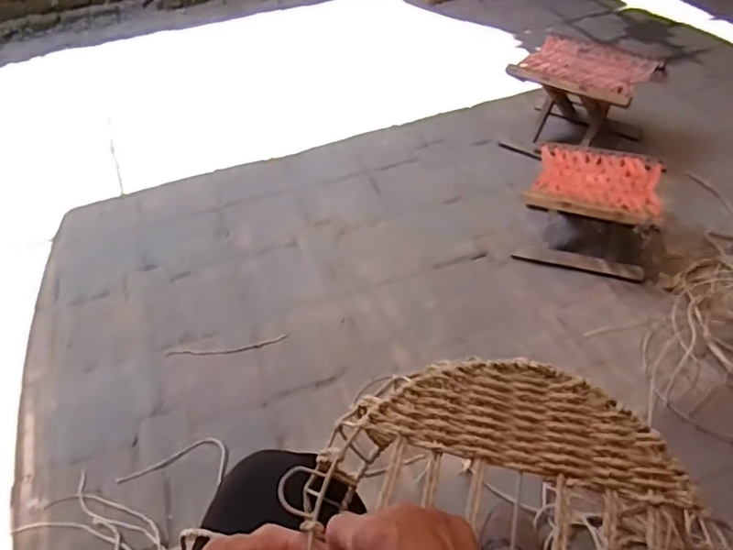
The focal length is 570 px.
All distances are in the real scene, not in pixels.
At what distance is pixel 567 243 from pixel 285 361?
73.9 centimetres

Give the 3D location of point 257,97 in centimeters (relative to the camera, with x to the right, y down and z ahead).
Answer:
(-41.4, -67.0, 215.9)

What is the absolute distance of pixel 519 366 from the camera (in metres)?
0.443

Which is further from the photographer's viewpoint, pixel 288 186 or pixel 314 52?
pixel 314 52

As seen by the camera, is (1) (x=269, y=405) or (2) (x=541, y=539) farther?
(1) (x=269, y=405)

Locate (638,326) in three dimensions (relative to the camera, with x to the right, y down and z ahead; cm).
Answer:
(54.8, 10.4, 115.2)

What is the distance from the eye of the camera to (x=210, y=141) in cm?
191.2

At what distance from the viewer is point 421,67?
2.165 m

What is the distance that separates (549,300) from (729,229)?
1.734ft

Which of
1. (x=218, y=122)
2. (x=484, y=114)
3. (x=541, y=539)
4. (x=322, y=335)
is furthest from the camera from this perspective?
(x=218, y=122)

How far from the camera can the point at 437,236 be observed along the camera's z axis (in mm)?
1421

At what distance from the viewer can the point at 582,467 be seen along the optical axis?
41.5 cm

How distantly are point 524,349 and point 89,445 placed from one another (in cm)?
84.1

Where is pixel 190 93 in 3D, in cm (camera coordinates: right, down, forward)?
(-67.9, -69.6, 219.7)

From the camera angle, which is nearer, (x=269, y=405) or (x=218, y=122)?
(x=269, y=405)

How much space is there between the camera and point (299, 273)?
1342 millimetres

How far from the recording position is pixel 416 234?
4.704 feet

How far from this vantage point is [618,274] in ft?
4.296

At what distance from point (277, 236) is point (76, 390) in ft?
1.877

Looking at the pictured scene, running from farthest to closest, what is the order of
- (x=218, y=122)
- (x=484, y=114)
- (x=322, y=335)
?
1. (x=218, y=122)
2. (x=484, y=114)
3. (x=322, y=335)

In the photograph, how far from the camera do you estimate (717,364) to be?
1119 mm

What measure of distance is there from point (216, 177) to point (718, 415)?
1.323 metres

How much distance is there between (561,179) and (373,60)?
1217 millimetres
